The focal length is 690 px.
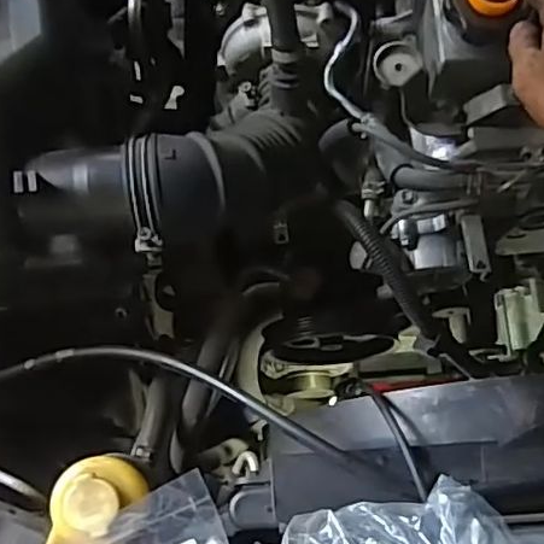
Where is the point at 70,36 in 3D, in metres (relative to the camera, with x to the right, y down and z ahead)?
(-0.150, -0.174, 0.562)

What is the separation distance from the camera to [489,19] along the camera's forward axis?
0.52 meters

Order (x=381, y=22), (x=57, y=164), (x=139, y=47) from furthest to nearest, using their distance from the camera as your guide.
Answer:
1. (x=139, y=47)
2. (x=381, y=22)
3. (x=57, y=164)

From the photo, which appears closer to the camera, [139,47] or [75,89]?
[75,89]

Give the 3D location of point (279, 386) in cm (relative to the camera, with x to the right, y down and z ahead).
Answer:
(1.1, 16.2, 96.9)

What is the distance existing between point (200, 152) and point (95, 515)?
11.21 inches

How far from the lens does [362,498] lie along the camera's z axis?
504 mm

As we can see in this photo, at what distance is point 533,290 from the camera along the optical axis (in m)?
0.95

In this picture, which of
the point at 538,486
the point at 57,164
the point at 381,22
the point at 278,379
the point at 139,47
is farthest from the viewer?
the point at 278,379

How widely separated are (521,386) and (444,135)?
218 mm

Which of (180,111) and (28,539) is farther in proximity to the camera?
(180,111)

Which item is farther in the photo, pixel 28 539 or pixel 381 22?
pixel 381 22

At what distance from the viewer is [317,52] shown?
2.133ft

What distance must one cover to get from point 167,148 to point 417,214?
21.9cm

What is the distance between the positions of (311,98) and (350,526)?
1.240ft

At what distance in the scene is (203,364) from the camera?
0.65 m

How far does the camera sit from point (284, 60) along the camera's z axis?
0.61 meters

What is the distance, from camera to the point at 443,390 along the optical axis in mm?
556

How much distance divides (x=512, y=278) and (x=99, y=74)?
1.627ft

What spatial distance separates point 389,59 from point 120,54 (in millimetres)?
239

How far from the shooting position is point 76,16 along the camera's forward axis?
576 millimetres

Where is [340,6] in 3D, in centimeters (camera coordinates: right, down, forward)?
(6.5, -24.1, 67.0)

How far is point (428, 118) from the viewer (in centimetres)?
59.5
